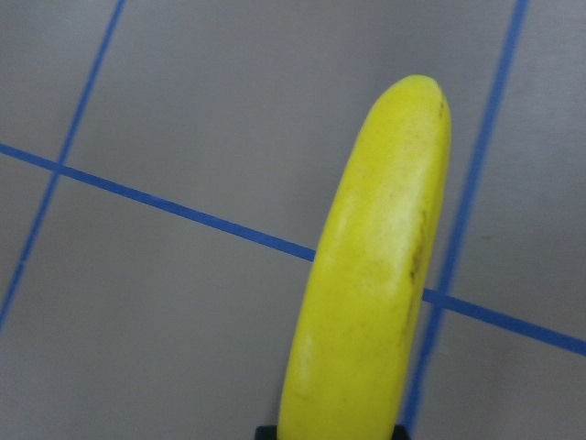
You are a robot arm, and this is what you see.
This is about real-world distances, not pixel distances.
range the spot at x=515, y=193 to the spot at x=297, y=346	26.4 cm
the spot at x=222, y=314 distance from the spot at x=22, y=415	23.2 cm
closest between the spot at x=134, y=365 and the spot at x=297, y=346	the spot at x=297, y=346
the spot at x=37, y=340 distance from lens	42.2 cm
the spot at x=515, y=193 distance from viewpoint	32.7 cm
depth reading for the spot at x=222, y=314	37.4 cm
